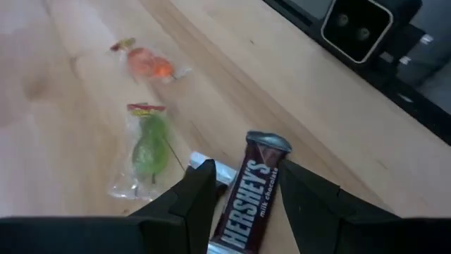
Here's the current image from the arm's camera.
<question>Is the tool tip closer to the orange sweet seen at column 146, row 66 or the green sweet seen at column 150, row 149? Answer in a sentence.</question>
<answer>Of the orange sweet seen at column 146, row 66 and the green sweet seen at column 150, row 149, the one the claw is nearest to is the green sweet.</answer>
